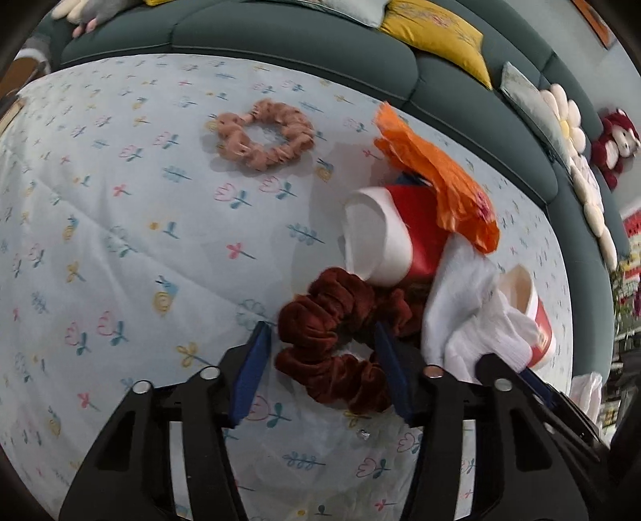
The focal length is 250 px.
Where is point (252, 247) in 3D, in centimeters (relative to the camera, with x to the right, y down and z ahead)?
(-4.0, -0.8, 13.7)

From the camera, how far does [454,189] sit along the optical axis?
107mm

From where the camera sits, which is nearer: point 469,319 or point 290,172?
point 469,319

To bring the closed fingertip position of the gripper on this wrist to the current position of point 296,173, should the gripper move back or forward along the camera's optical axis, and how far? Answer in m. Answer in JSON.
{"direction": "forward", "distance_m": 0.034}

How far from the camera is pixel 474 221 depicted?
112 mm

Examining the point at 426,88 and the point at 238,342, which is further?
the point at 426,88

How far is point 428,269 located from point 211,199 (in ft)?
0.436

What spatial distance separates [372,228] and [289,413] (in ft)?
0.342

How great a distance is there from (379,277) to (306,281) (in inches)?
1.68

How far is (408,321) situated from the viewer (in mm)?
118

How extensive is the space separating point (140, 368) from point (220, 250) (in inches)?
3.23

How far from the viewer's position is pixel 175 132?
147mm

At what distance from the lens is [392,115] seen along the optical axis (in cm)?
14.5

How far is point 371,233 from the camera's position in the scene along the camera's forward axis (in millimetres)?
116

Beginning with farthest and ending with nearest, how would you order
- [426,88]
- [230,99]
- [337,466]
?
[426,88], [230,99], [337,466]

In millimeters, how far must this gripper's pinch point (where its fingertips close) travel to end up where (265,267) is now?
44

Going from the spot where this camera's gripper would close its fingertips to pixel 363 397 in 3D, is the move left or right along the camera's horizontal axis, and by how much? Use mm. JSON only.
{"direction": "right", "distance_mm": 19}

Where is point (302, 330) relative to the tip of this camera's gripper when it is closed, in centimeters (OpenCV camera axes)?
(-0.8, -0.4, -2.5)

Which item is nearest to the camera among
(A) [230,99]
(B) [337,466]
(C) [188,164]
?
(B) [337,466]

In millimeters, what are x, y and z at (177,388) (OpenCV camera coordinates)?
(-51, 46, 69)

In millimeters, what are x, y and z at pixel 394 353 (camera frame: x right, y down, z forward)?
(28, 36, 88)

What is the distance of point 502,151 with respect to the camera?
0.550m

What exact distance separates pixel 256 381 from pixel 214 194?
11.2 cm

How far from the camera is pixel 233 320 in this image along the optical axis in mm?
121

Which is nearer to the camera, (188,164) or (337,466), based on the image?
(337,466)

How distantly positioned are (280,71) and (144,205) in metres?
0.202

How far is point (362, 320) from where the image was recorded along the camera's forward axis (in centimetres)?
11.5
